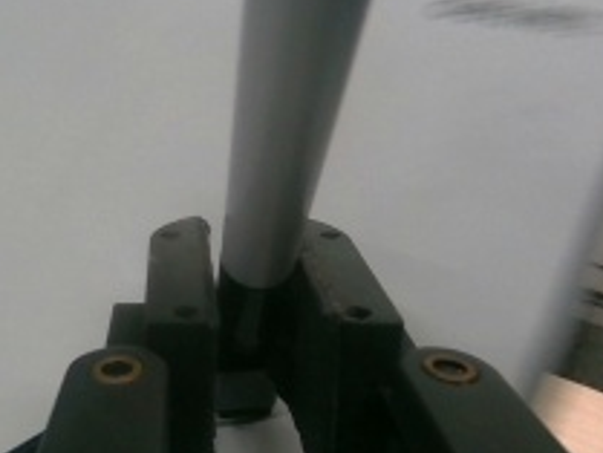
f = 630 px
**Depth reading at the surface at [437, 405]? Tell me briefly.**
6.9 centimetres or so.

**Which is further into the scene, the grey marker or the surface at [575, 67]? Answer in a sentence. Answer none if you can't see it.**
My answer is the surface at [575, 67].

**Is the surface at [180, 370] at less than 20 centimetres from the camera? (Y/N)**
Y.

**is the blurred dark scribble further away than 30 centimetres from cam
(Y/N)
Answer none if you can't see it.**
N.

